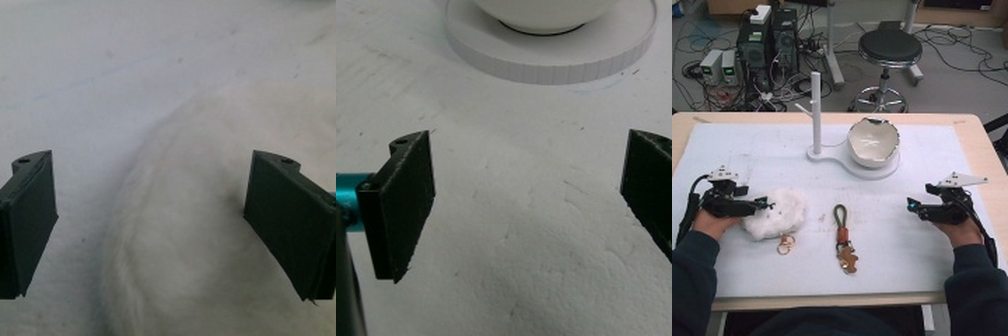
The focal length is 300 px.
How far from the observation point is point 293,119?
0.596 feet

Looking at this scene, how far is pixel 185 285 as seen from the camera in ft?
0.366

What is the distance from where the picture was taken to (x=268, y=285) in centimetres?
12.1

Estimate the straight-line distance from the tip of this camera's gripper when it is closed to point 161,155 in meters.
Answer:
0.030

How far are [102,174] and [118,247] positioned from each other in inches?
1.26

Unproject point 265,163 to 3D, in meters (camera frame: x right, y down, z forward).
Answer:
(0.030, -0.002, 0.099)

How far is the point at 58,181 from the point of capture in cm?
11.8

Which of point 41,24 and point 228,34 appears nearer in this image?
point 41,24

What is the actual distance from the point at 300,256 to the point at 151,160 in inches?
2.90

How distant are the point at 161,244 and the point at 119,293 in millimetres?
24

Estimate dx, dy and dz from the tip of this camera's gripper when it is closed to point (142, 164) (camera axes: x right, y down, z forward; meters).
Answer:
(-0.005, -0.009, 0.021)

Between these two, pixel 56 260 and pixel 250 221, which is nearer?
pixel 56 260

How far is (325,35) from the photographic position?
0.248 metres

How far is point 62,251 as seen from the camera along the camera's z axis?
4.12 inches

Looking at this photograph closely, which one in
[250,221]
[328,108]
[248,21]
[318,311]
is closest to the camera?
[318,311]

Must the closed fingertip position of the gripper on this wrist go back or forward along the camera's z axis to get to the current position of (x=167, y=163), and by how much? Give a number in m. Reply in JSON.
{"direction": "forward", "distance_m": 0.026}

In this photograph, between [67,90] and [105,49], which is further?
[105,49]

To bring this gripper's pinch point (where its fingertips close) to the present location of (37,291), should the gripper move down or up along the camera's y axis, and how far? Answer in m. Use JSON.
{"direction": "down", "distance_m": 0.034}

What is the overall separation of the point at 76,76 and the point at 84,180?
62mm

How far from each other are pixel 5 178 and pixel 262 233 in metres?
0.096

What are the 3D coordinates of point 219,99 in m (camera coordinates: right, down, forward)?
(0.027, -0.037, 0.173)

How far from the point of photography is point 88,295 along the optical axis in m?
0.100

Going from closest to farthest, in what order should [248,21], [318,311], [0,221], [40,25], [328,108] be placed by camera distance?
[0,221], [318,311], [40,25], [328,108], [248,21]

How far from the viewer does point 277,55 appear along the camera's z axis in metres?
0.215

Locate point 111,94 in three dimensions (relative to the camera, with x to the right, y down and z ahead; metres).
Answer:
(-0.029, -0.038, 0.153)

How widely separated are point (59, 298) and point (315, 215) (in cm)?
8.0

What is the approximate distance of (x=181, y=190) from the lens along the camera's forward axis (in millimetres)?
134
